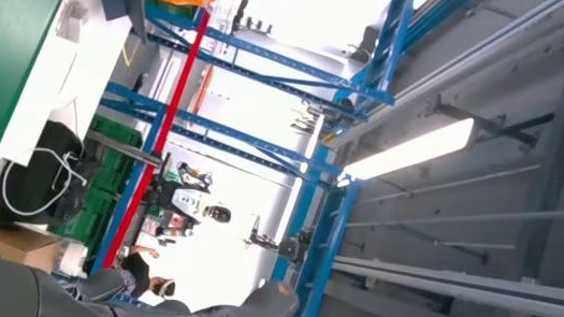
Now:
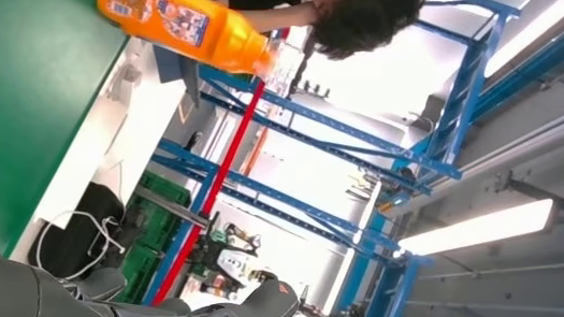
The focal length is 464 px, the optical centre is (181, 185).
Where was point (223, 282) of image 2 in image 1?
[179, 221]
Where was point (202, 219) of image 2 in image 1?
[155, 158]
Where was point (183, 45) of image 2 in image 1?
out of view
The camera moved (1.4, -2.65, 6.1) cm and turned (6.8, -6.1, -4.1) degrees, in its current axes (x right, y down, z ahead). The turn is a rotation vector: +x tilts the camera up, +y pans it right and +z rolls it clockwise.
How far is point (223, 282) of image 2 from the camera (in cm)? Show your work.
In image 1: (179, 221)
Lens distortion: small
With the camera's turn undone = (179, 221) rotated by (-6.8, 6.1, 4.1) degrees = (224, 279)
Parallax in y = 279 - 282 = -3 px, too small to triangulate
Depth ≈ 431.4 cm
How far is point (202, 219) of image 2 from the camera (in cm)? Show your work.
In image 1: (155, 158)
Lens distortion: small
With the camera's turn undone = (155, 158) rotated by (-6.8, 6.1, 4.1) degrees = (204, 213)
Parallax in y = 213 - 219 = -6 px, too small to triangulate
Depth ≈ 236.9 cm
